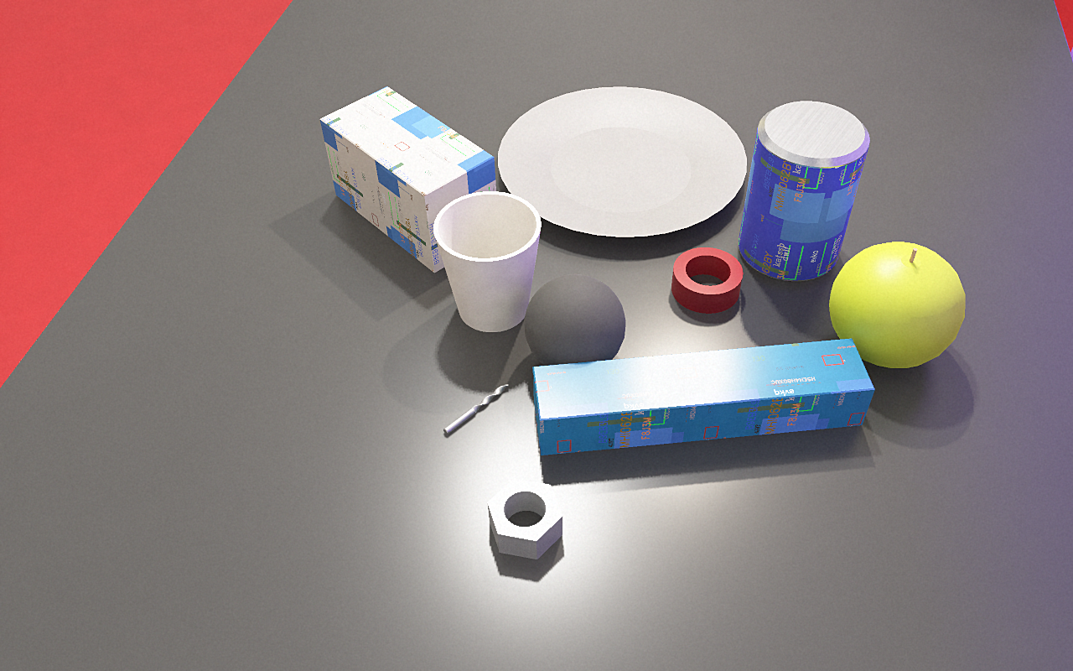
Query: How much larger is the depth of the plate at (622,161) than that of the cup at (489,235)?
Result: Close to 12.1 centimetres.
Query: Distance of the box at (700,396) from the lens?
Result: Maybe 59.5 centimetres.
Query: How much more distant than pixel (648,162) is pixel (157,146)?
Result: It's 128.5 centimetres deeper.
